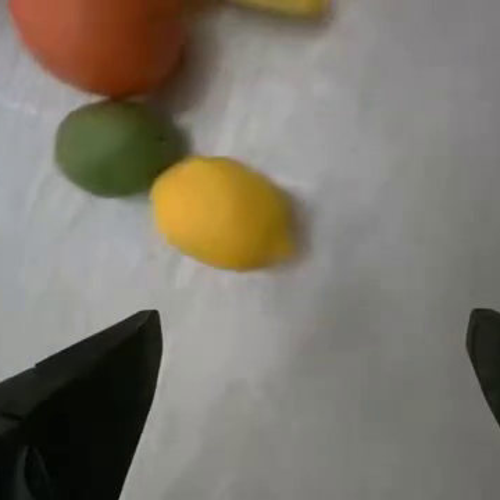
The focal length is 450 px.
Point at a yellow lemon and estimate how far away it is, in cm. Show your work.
Position in the image: (224, 210)
Opposite edges: (220, 269), (226, 159)
Size in the image = √((226 - 220)² + (269 - 159)²) = 110 px
Physical size ≈ 4.8 cm
Depth = focal length · physical size / size in the image = 450 · 4.8 / 110 = 19.6 cm
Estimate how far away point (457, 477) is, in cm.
22.5
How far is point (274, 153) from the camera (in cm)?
23.6
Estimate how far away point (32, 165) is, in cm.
25.8
